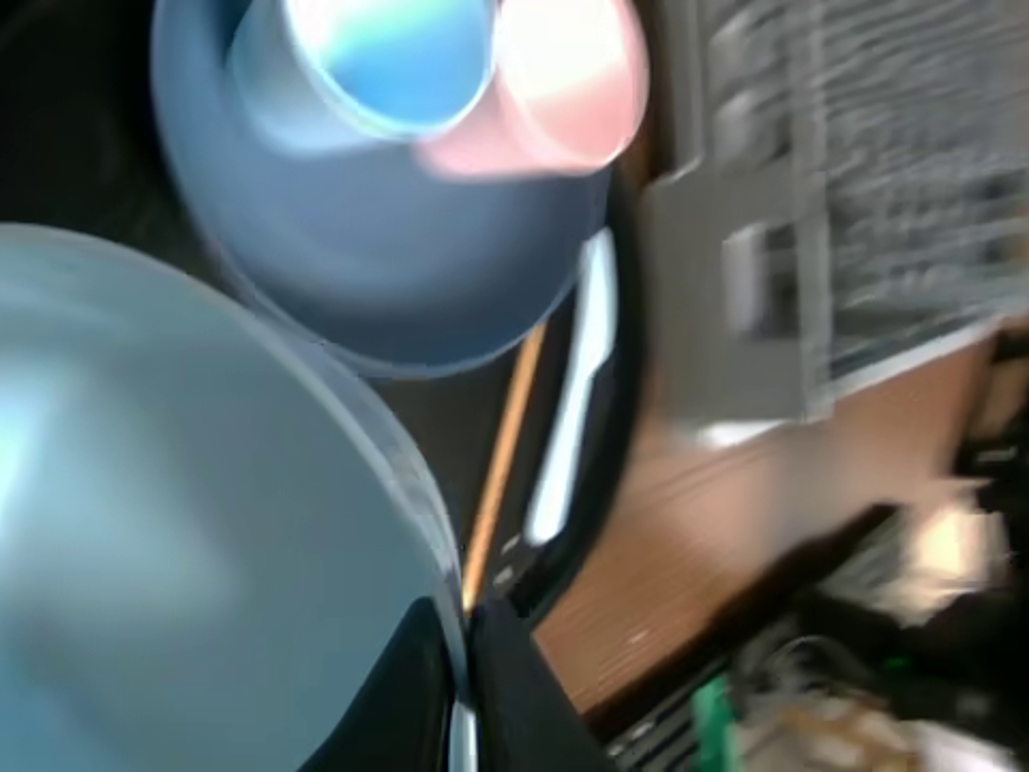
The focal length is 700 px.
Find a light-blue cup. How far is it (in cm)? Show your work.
Position in the image: (363, 73)
Edge pixels: (230, 78), (489, 78)
Size in the image = 489 - 230 = 259 px
Real size ≈ 9.2 cm
Depth = focal length × real size / size in the image = 700 × 9.2 / 259 = 24.9 cm
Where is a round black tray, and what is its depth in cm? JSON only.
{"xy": [1, 129], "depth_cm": 22.8}
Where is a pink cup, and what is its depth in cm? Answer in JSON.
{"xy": [554, 121], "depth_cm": 26.2}
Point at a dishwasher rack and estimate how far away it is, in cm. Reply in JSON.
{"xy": [869, 206], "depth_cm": 55.3}
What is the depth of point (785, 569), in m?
0.551
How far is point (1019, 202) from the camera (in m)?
0.701
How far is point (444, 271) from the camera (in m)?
0.328
